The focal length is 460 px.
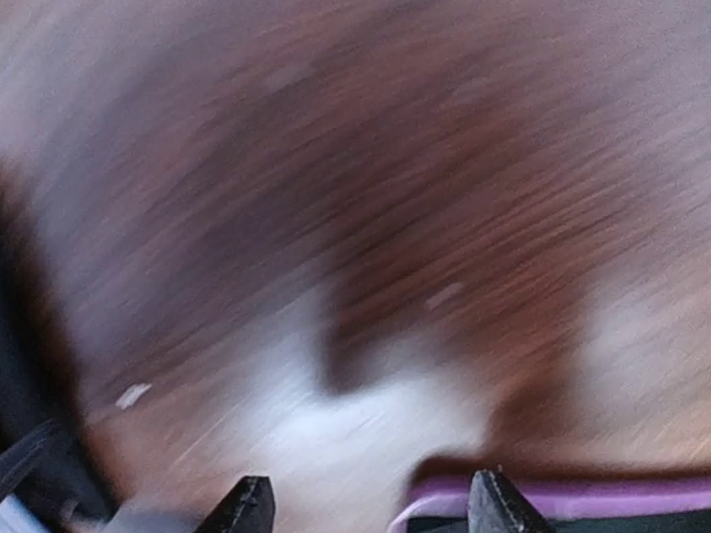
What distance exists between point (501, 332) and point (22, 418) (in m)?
0.174

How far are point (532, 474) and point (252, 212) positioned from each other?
0.096 m

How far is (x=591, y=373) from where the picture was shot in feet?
0.305

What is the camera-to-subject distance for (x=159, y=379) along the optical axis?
12.5 centimetres

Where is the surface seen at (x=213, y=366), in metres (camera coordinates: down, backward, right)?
(0.027, -0.118, -0.038)

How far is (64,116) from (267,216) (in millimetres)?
70

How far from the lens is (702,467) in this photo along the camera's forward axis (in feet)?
0.304

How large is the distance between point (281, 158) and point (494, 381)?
6.9 centimetres

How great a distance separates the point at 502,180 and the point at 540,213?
1.0 centimetres

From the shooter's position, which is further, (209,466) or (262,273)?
(209,466)

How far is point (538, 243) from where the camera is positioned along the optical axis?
0.087 meters

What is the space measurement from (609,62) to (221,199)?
88 mm

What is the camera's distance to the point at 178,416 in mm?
128

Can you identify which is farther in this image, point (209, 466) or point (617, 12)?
point (209, 466)

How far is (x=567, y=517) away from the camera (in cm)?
10.0

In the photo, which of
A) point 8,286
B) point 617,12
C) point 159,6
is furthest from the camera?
point 8,286

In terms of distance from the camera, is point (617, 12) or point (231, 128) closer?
point (617, 12)

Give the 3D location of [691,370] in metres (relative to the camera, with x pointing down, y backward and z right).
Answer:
(0.025, -0.086, 0.079)

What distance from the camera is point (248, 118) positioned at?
0.309ft

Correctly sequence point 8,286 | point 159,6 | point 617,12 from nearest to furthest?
point 617,12 < point 159,6 < point 8,286

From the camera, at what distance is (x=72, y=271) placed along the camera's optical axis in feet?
0.402

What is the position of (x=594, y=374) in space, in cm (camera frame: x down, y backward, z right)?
(2.5, -9.3, 5.4)

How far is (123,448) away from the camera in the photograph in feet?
0.470
